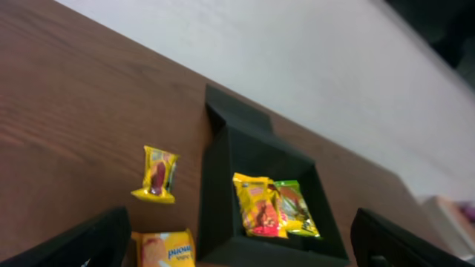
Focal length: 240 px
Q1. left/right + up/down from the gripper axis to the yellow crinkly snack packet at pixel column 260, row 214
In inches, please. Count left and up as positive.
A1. -1.2, -7.4

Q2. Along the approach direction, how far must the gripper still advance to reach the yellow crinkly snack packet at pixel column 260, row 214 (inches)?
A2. 7.6

